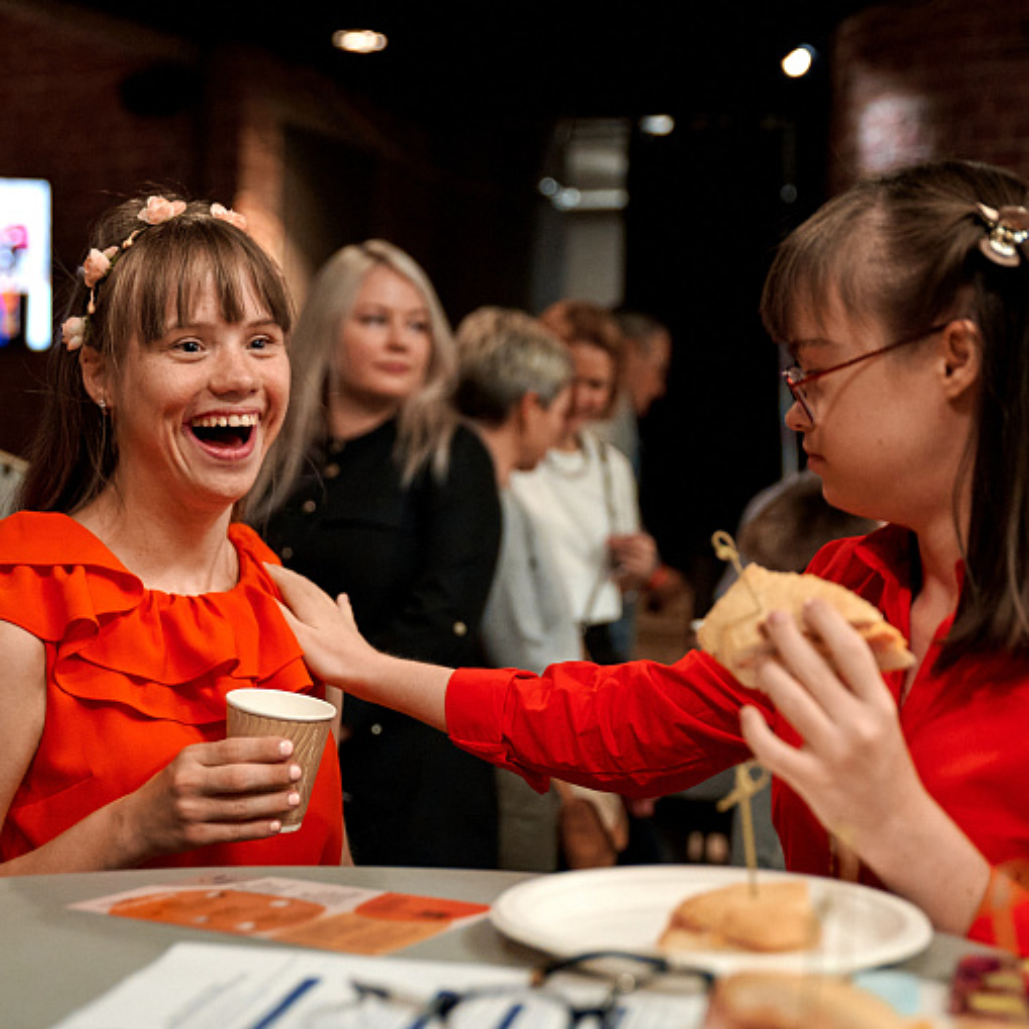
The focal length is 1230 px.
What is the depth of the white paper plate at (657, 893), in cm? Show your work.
Opposite edges: (490, 907), (934, 932)
True size ≈ 35.8 cm
Size in the image = √((934 - 490)² + (932 - 907)²) = 445 px
Depth = focal length · true size / size in the image = 1230 · 35.8 / 445 = 99.0 cm
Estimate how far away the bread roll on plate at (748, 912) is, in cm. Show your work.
Opposite edges: (668, 922), (819, 922)
True size ≈ 11.2 cm
Size in the image = 819 - 668 = 151 px
Depth = focal length · true size / size in the image = 1230 · 11.2 / 151 = 91.2 cm
